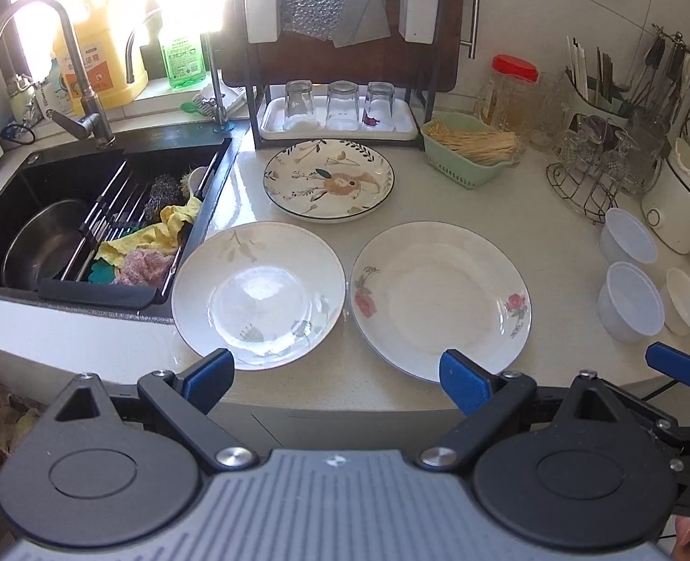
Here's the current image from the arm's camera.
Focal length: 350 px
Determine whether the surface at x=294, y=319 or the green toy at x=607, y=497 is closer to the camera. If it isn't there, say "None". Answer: None
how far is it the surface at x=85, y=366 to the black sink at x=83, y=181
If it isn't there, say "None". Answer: Approx. 54.5 centimeters
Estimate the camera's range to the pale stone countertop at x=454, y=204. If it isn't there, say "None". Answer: Approx. 47.8 centimeters
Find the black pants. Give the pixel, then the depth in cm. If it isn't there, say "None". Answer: None
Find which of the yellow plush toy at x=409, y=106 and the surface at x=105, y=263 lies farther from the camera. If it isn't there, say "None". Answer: None
